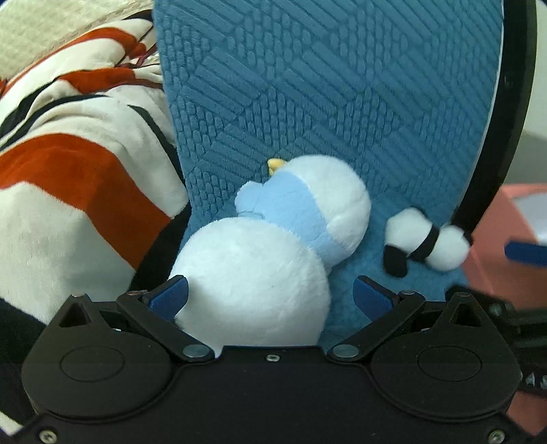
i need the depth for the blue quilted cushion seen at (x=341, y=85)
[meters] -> About 0.200 meters.
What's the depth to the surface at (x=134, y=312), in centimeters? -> About 7.5 centimeters.
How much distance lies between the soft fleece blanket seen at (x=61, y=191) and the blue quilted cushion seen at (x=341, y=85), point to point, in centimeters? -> About 28.5 centimeters.
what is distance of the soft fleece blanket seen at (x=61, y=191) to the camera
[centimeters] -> About 18.7 centimeters.
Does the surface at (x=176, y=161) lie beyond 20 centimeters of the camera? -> Yes.
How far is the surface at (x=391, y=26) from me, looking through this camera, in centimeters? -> About 15.4 centimeters.
